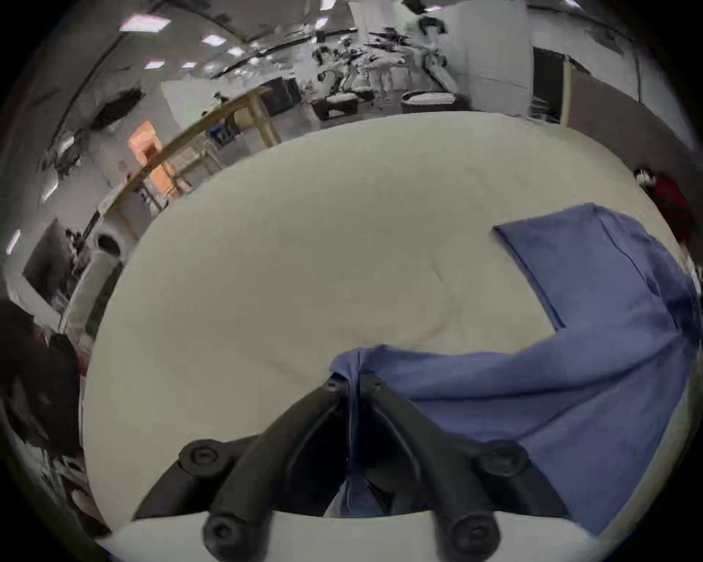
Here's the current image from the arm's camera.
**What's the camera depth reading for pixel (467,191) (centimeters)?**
24.2 cm

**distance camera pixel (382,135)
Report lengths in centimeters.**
44.0 cm

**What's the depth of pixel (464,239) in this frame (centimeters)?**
19.9 cm

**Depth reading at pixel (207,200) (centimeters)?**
48.4 cm

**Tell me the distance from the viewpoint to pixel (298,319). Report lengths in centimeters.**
18.9 cm

